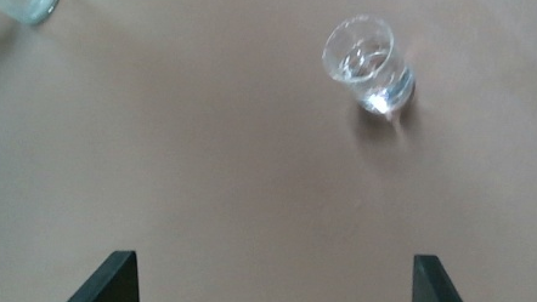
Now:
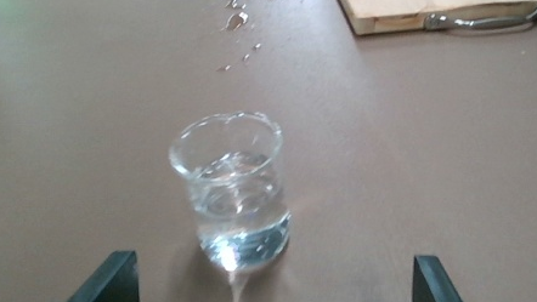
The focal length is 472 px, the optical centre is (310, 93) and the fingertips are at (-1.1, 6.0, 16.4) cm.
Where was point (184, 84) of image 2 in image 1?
out of view
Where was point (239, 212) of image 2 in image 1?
[374, 75]
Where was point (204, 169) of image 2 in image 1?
[345, 60]
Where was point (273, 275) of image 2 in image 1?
[414, 106]
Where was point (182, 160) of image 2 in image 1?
[333, 66]
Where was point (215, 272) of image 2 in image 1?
[376, 116]
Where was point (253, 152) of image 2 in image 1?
[372, 42]
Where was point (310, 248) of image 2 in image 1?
[430, 79]
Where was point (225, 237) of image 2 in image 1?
[374, 95]
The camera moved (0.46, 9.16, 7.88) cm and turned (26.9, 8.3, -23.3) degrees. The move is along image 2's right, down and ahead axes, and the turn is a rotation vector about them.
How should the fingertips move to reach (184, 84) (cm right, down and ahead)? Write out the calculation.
Match in image 1: out of view, so can't triangulate
Estimated depth ≈ 36.6 cm
Right of the camera = (x - centre x) * depth / focal length = (184 - 310) * 36.6 / 472 = -9.8 cm
Down from the camera = (y - centre y) * depth / focal length = (84 - 93) * 36.6 / 472 = -0.7 cm
From the fingertips = (right, down, depth) - fingertips = (-9.8, -0.7, 36.6) - (-1.1, 6.0, 16.4) = (-8.7, -6.7, 20.2) cm
Is that point where the fingertips would close? no
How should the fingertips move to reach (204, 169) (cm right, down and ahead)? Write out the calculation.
Match in image 1: (345, 60)
Lens distortion: small
Corrected for the turn = (345, 60) rotated by (-26.9, -8.3, 23.3) degrees = (240, 290)
Parallax in y = 290 - 169 = 121 px
Pixels from centre = 290 - 93 = 197 px
Depth = (focal length * move down - pixels from centre * move ahead) / parallax = (472 * 9.16 - 197 * 7.88) / 121 = (4323.52 - 1552.36) / 121 = 2771.16 / 121 = 22.9 cm
Right of the camera = (x - centre x) * depth / focal length = (204 - 310) * 22.9 / 472 = -5.1 cm
Down from the camera = (y - centre y) * depth / focal length = (169 - 93) * 22.9 / 472 = 3.7 cm
From the fingertips = (right, down, depth) - fingertips = (-5.1, 3.7, 22.9) - (-1.1, 6.0, 16.4) = (-4.0, -2.3, 6.5) cm
Is that point where the fingertips would close? no
